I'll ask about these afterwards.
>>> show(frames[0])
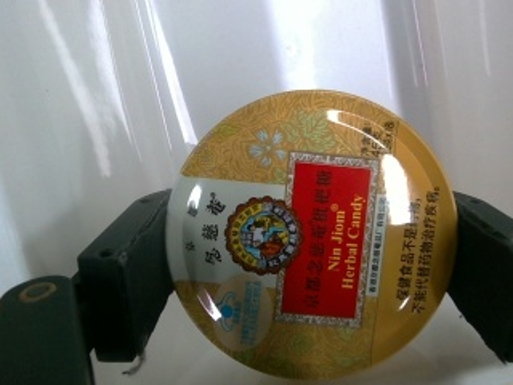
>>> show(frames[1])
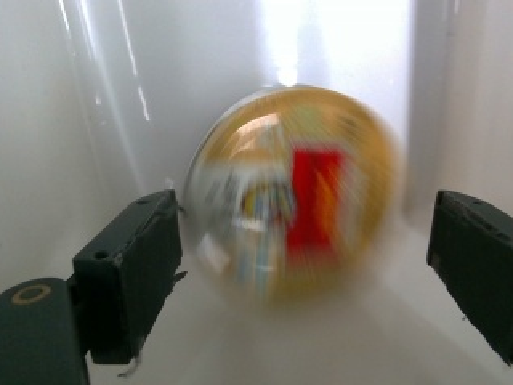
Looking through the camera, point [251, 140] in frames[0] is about eight centimetres away.
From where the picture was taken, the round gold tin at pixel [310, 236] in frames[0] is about eight centimetres away.
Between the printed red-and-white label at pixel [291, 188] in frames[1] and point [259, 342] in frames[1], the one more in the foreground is the printed red-and-white label at pixel [291, 188] in frames[1].
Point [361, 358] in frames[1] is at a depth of twenty centimetres.
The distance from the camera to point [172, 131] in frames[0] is nineteen centimetres.
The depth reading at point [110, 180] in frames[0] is twenty centimetres.
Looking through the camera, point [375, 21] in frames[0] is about nineteen centimetres away.
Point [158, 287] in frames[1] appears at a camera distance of eight centimetres.
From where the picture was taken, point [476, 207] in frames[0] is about eight centimetres away.
